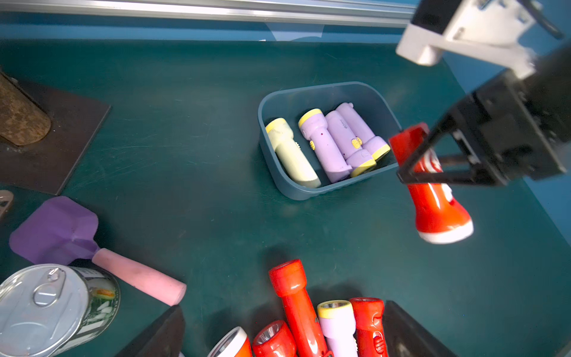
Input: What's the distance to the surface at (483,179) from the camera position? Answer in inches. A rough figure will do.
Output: Roughly 6 in.
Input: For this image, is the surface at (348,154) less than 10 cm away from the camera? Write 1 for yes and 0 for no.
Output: 0
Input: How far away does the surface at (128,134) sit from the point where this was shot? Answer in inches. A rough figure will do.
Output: Roughly 12 in.
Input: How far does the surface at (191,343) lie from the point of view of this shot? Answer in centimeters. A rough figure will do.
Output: Roughly 23 cm.
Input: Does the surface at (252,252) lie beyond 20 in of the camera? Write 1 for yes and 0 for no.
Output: 0
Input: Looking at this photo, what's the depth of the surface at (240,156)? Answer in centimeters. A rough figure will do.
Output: Roughly 33 cm.
